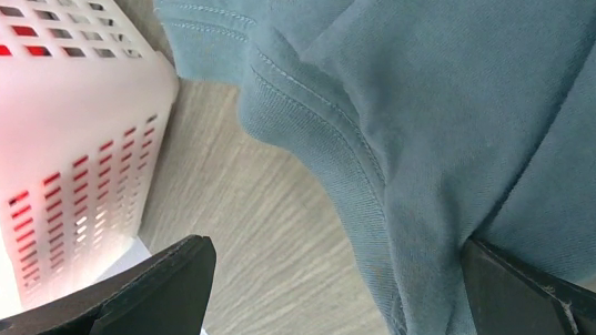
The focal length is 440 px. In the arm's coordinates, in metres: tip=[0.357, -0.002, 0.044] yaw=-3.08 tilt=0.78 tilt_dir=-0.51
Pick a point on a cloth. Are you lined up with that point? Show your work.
Cloth: at (492, 83)
Going straight down, the gripper lands at: (374, 223)
Error right in the picture ≈ 0.034 m
Error up in the picture ≈ 0.056 m
Picture right, in the arm's axes = (cos(yaw), sin(yaw)) = (cos(-3.08), sin(-3.08)) = (-0.998, -0.062)
Picture up, in the arm's axes = (-sin(yaw), cos(yaw)) = (0.062, -0.998)
Move = error right · picture right + error up · picture up = 0.034 · (-0.998, -0.062) + 0.056 · (0.062, -0.998) = (-0.030, -0.058) m
Target = tip + move = (0.357, -0.002) + (-0.030, -0.058) = (0.327, -0.060) m
Length of the move = √((-0.030)² + (-0.058)²) = 0.065 m
Lined up (within 0.02 m)? 0.065 ≥ 0.02, so no
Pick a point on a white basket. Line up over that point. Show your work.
White basket: at (84, 92)
Going straight down, the gripper lands at: (374, 223)
Error right in the picture ≈ -0.115 m
Error up in the picture ≈ 0.040 m
Picture right, in the arm's axes = (cos(yaw), sin(yaw)) = (cos(-3.08), sin(-3.08)) = (-0.998, -0.062)
Picture up, in the arm's axes = (-sin(yaw), cos(yaw)) = (0.062, -0.998)
Move = error right · picture right + error up · picture up = -0.115 · (-0.998, -0.062) + 0.040 · (0.062, -0.998) = (0.117, -0.033) m
Target = tip + move = (0.357, -0.002) + (0.117, -0.033) = (0.474, -0.035) m
Length of the move = √(0.117² + (-0.033)²) = 0.122 m
Lined up already (within 0.02 m)? 0.122 ≥ 0.02, so no
